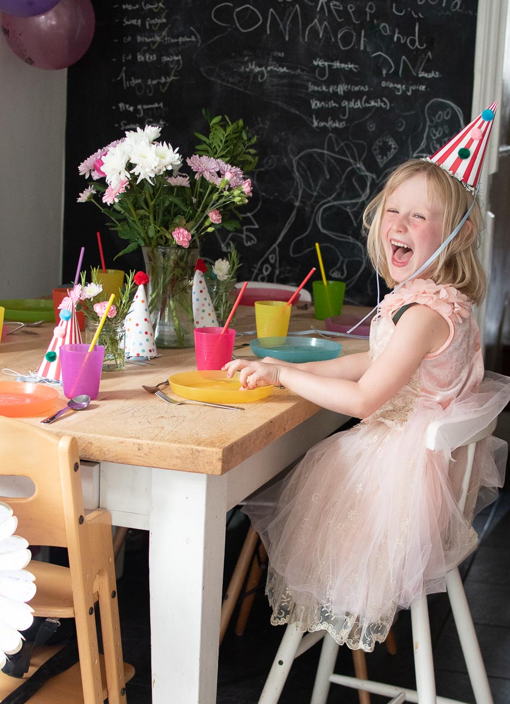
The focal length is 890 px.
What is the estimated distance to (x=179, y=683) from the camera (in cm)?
142

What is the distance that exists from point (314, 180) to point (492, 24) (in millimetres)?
848

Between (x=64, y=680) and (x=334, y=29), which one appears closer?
(x=64, y=680)

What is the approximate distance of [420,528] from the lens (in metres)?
1.53

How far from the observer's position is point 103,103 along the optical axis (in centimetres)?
367

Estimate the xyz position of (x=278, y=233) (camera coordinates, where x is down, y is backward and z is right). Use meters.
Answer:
(-0.47, -3.56, 0.09)

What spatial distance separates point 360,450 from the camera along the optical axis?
5.44 feet

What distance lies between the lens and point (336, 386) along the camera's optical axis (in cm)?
159

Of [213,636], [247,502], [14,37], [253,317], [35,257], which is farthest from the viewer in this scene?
[35,257]

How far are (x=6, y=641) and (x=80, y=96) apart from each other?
2867 mm

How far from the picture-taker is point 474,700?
2108mm

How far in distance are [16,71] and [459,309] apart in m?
2.31

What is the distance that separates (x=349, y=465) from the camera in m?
1.64

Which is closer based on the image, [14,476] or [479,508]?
[14,476]

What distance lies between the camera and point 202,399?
5.22 feet

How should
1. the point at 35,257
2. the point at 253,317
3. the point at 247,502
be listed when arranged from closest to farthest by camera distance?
the point at 247,502 < the point at 253,317 < the point at 35,257

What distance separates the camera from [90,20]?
3.19 meters

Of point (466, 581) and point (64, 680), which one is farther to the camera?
point (466, 581)

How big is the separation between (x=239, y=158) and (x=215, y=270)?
28 cm

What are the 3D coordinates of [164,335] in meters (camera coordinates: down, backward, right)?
(-0.04, -2.08, -0.21)

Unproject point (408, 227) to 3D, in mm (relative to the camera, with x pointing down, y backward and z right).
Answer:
(-244, -1747, 300)

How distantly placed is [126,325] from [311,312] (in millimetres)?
856

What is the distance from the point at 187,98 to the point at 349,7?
0.73 m
